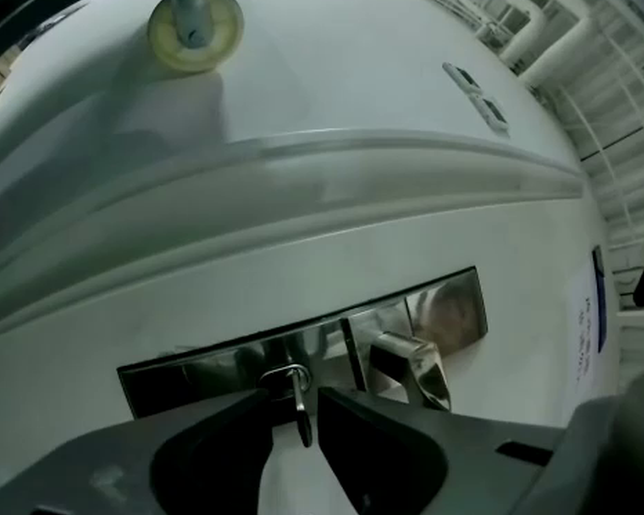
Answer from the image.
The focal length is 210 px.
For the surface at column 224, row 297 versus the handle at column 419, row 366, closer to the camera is the handle at column 419, row 366.
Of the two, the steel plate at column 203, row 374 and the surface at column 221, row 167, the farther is the surface at column 221, row 167.
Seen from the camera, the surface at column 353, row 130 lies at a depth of 21 centimetres.
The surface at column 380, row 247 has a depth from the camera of 17 centimetres.
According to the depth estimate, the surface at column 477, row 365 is 17 centimetres from the camera.
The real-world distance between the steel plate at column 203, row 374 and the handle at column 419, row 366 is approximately 13 centimetres.
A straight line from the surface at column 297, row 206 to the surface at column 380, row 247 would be 8 centimetres long.
